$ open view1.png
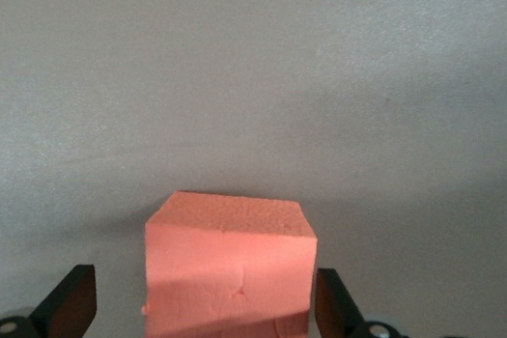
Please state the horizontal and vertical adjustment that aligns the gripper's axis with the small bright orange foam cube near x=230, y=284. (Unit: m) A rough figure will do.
0.01 m right, then 0.02 m up

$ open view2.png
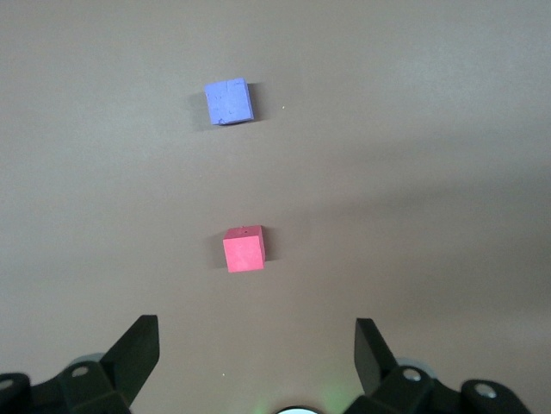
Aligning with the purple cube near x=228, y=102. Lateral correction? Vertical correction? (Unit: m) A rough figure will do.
0.06 m left, then 0.19 m up

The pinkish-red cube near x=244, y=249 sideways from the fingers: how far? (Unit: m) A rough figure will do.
0.05 m left

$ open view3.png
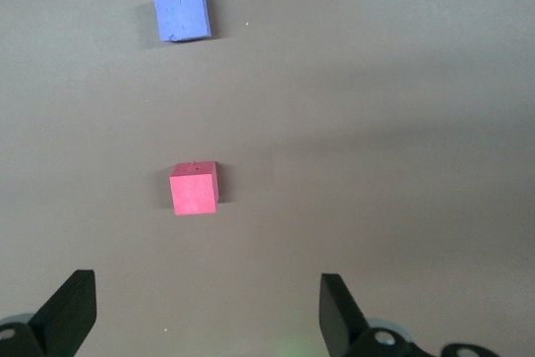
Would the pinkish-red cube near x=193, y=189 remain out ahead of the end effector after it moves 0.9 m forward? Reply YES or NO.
NO

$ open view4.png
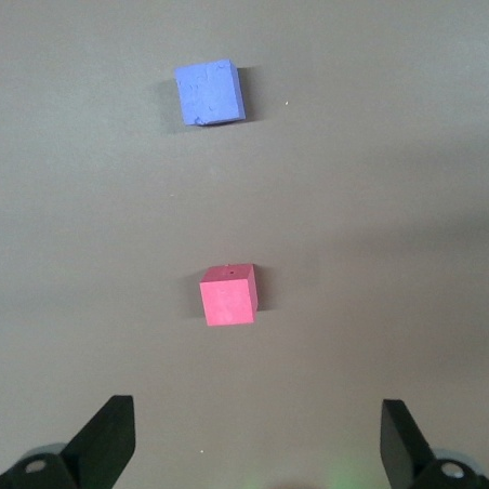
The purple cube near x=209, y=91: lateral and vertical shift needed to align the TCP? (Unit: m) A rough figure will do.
0.07 m left, then 0.22 m up

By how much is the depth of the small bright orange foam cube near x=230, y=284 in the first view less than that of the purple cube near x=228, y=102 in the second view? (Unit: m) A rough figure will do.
0.37 m

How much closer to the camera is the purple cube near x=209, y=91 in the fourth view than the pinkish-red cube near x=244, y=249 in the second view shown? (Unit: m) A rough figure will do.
0.11 m

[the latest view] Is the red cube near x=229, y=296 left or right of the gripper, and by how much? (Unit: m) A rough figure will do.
0.06 m left

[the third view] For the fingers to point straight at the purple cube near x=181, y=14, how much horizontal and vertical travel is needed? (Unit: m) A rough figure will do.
0.05 m left, then 0.21 m up

